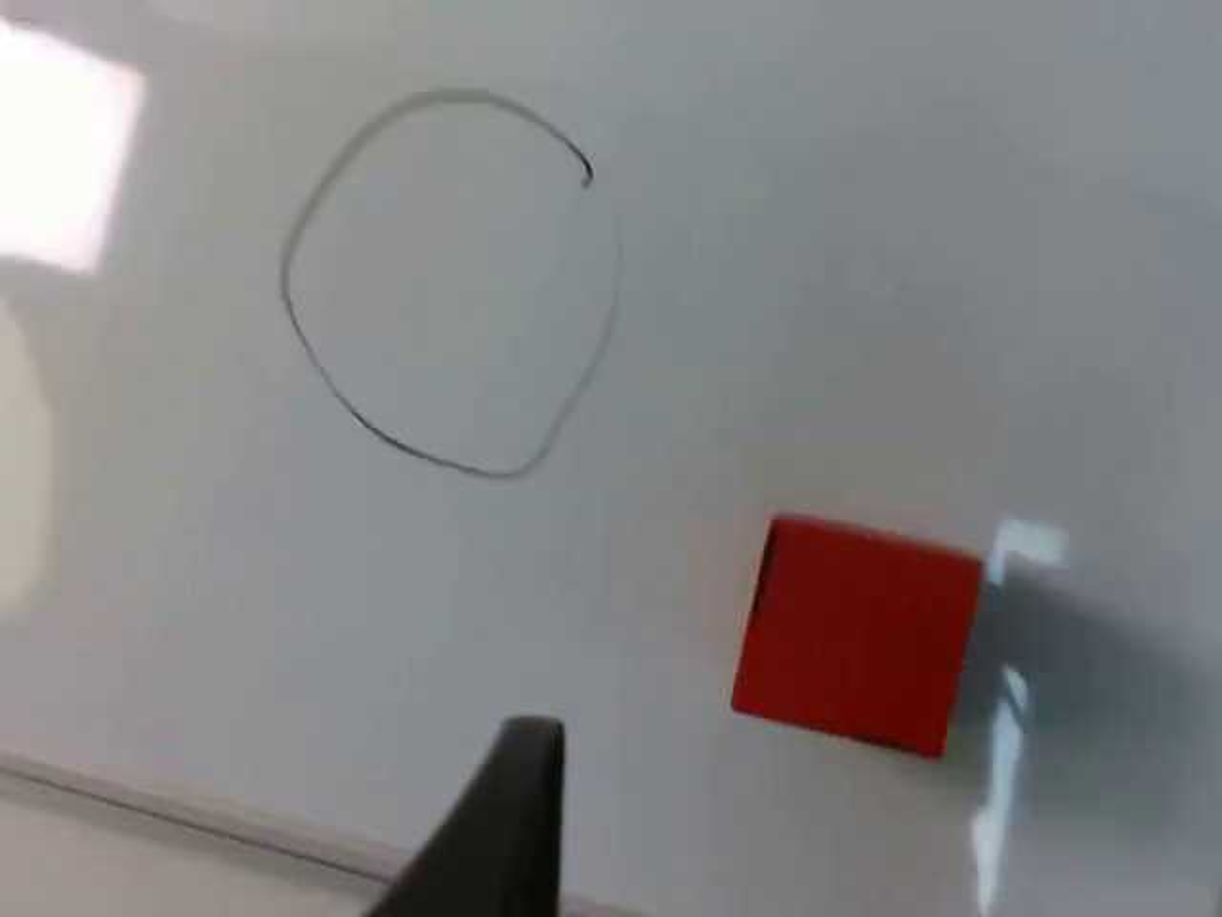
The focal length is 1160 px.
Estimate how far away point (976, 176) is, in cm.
33.1
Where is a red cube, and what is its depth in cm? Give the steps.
Location: (863, 612)
Endpoints: (754, 609), (962, 657)
Span in pixels = sqrt((962 - 754)**2 + (657 - 609)**2) = 213 px
True span ~ 4.9 cm
Depth = focal length * true span / span in pixels = 1160 * 4.9 / 213 = 26.7 cm
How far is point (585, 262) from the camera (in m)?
0.35
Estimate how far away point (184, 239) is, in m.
0.39
